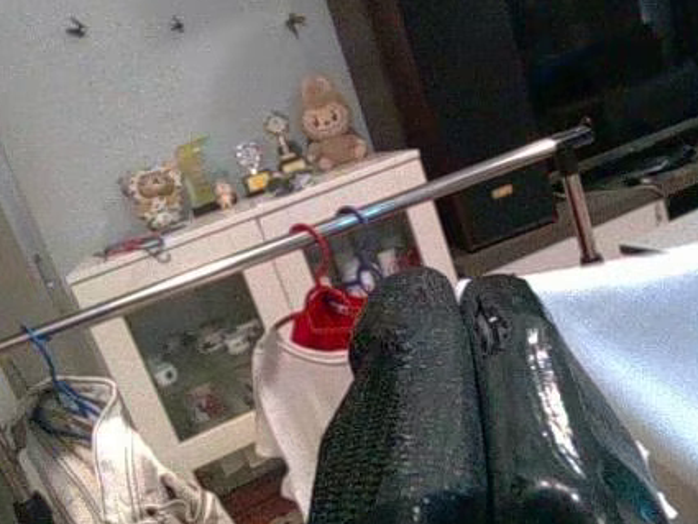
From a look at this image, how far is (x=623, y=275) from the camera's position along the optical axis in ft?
0.423

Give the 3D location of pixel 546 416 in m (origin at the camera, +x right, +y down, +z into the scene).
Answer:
(0.019, 0.015, 0.063)

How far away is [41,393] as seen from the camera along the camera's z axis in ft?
2.409

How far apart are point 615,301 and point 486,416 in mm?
72

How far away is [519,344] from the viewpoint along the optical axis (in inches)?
2.80

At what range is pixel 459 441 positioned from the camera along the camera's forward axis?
6.2 centimetres

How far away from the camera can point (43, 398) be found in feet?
2.394

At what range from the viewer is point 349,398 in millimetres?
71

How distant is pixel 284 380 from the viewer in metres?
0.824

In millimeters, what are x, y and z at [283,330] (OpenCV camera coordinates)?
(-80, 85, 819)

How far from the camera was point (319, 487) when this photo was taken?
0.065m

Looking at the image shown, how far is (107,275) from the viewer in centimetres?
111.4

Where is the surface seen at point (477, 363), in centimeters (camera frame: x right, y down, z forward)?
(1.4, 1.1, 7.2)
